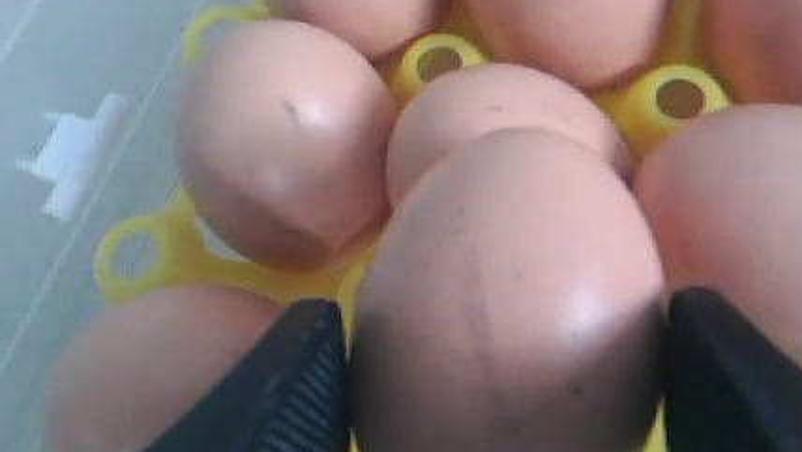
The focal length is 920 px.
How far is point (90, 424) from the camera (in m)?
0.146
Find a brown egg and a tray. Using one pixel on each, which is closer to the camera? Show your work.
Brown egg: at (512, 340), depth ≈ 10.3 cm
Tray: at (675, 92), depth ≈ 17.9 cm
Depths: 10.3 < 17.9
Closer to the camera: brown egg
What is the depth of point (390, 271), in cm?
11.3
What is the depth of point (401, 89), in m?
0.183
